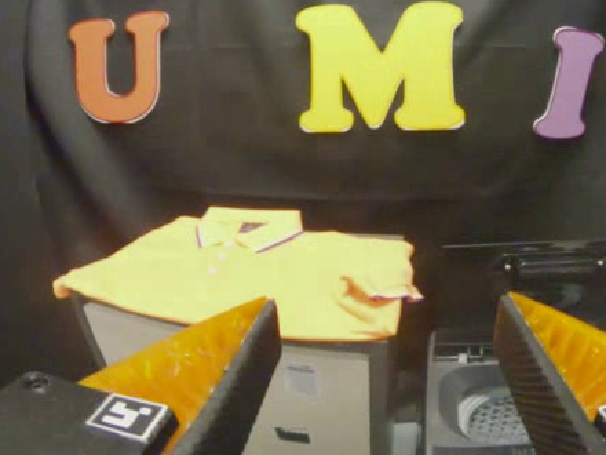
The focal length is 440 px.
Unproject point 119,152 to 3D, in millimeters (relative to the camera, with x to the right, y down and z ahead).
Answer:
(-497, -198, 1099)

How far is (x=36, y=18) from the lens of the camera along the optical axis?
942 millimetres

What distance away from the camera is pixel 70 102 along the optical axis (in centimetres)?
105.6

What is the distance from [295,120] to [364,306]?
600 millimetres

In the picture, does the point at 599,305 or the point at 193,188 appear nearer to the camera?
the point at 599,305

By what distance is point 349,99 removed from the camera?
904 mm

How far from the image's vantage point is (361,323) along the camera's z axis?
0.452m

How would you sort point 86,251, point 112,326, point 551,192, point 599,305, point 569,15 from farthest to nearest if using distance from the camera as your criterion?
point 86,251 > point 551,192 > point 569,15 > point 599,305 > point 112,326

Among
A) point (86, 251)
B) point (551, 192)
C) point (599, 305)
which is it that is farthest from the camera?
point (86, 251)

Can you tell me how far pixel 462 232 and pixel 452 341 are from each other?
38.8 cm

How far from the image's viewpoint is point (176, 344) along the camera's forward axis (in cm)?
12.7

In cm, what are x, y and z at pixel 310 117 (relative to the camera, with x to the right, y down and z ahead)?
(1.3, -26.9, 93.4)

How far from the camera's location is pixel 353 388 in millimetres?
468

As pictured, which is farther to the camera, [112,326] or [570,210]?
[570,210]

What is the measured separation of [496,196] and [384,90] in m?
0.382

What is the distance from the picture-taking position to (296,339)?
0.435 meters

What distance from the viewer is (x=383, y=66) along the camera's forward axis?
0.854 m

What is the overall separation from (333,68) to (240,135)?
0.281m

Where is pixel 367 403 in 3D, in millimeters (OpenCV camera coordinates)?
(61, 239, 478)

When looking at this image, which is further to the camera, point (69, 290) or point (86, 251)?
point (86, 251)

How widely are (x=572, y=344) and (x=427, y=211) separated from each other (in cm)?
91.1

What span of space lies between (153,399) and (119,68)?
3.652ft

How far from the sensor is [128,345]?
0.489 m
